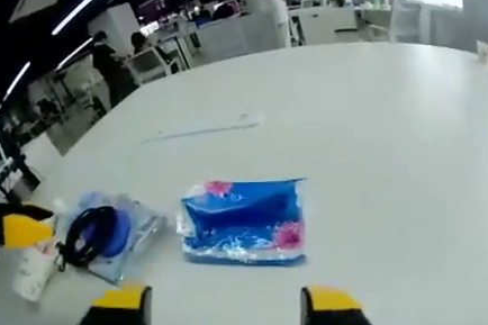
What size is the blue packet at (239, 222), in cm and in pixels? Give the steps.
Real span ≈ 13.5 cm
Edge pixels: (176, 224), (302, 221)
Span in the image = √((302 − 176)² + (224 − 221)²) = 126 px
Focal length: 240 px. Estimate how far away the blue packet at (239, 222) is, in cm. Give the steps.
Depth = focal length × real span ÷ span in the image = 240 × 13.5 ÷ 126 = 25.7 cm
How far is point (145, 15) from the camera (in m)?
2.778
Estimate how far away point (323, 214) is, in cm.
23.3
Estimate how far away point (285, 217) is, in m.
0.232
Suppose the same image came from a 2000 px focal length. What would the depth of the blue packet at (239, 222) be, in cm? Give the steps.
Depth = focal length × real span ÷ span in the image = 2000 × 13.5 ÷ 126 = 214.3 cm
